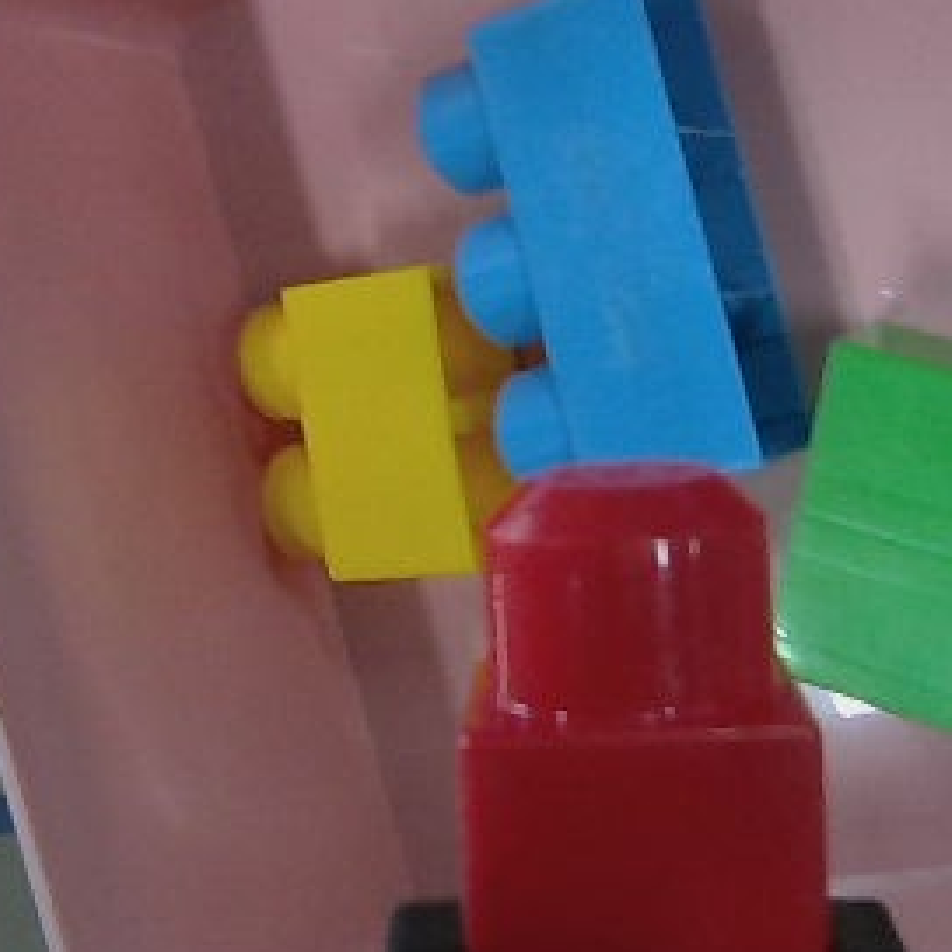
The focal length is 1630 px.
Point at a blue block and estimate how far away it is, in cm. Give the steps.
Location: (624, 264)
Edge pixels: (455, 277), (750, 201)
Apparent size = sqrt((750 - 455)^2 + (277 - 201)^2) = 305 px
Actual size ≈ 6.0 cm
Distance = focal length * actual size / apparent size = 1630 * 6.0 / 305 = 32.1 cm
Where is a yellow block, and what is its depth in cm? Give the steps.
Location: (390, 481)
Edge pixels: (364, 278), (409, 576)
Apparent size = sqrt((409 - 364)^2 + (576 - 278)^2) = 301 px
Actual size ≈ 6.2 cm
Distance = focal length * actual size / apparent size = 1630 * 6.2 / 301 = 33.6 cm
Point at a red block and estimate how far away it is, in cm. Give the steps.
Location: (645, 883)
Edge pixels: (463, 814), (820, 804)
Apparent size = sqrt((820 - 463)^2 + (814 - 804)^2) = 357 px
Actual size ≈ 3.1 cm
Distance = focal length * actual size / apparent size = 1630 * 3.1 / 357 = 14.2 cm
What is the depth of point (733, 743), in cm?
13.9
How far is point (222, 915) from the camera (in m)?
0.335
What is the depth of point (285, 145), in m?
0.376
